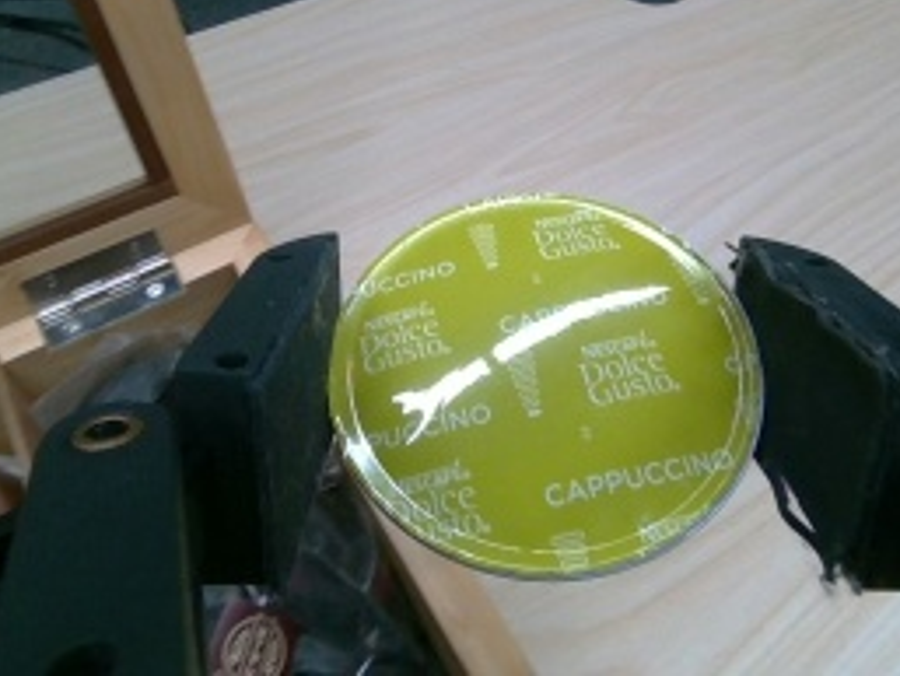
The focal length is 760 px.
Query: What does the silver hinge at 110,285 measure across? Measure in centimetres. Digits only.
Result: 1.9
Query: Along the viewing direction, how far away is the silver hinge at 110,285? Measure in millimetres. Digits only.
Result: 220
